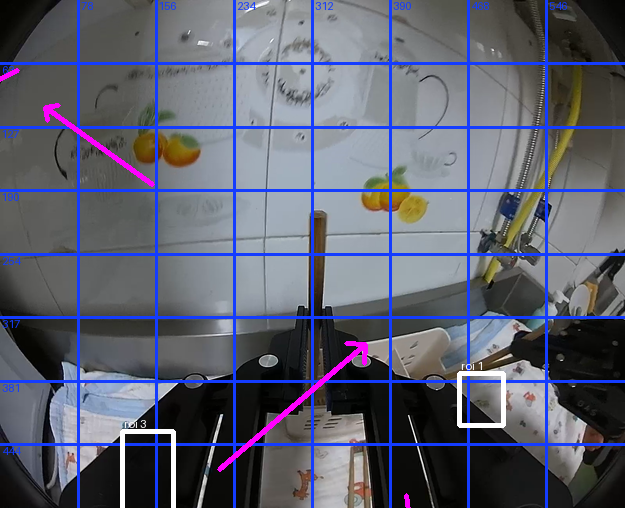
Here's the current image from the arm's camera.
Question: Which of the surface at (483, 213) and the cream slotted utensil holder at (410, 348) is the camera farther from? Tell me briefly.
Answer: The surface at (483, 213), by depth.

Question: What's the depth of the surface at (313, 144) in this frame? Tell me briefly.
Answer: I'd say 20.5 cm.

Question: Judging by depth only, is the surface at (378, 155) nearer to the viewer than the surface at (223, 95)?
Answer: no

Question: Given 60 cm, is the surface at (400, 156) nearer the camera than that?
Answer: yes

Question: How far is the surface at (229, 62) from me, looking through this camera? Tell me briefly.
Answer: Approximately 14.3 cm.

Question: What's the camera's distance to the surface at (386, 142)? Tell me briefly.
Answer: 22.2 cm.

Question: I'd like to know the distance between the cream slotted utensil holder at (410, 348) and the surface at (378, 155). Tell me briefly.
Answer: That's roughly 22.6 cm.

